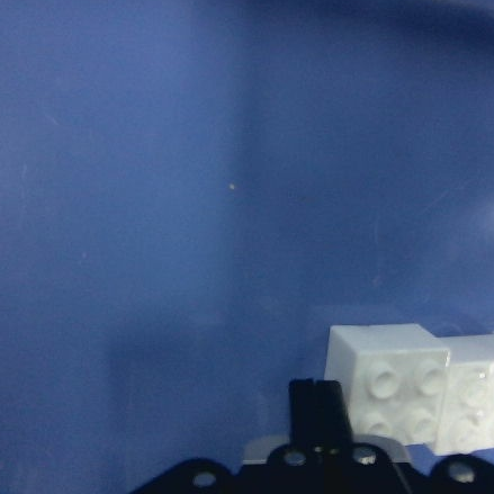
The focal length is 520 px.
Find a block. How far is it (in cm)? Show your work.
Location: (388, 367)
Opposite edges: (326, 375), (444, 388)
Apparent size = sqrt((444 - 326)^2 + (388 - 375)^2) = 119 px
True size: about 3.6 cm
Depth = focal length * true size / apparent size = 520 * 3.6 / 119 = 15.7 cm
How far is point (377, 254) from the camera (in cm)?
16.6
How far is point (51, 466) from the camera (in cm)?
14.9
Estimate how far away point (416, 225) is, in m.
0.168
